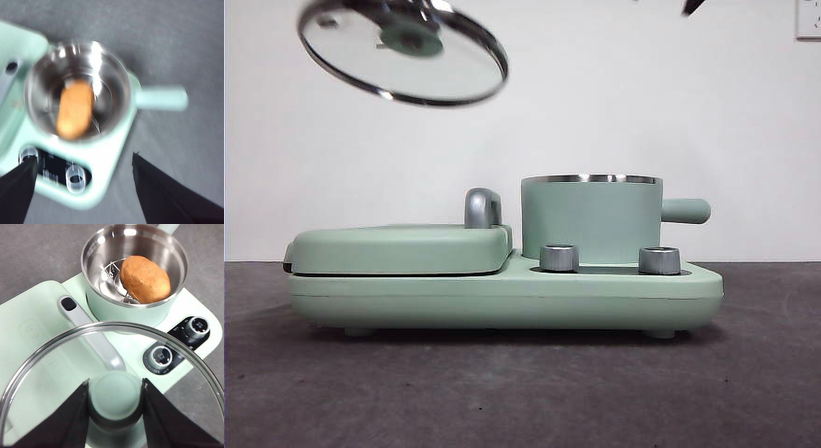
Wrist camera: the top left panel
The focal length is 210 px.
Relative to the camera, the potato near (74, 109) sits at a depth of 12 inches.
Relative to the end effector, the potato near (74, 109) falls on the left.
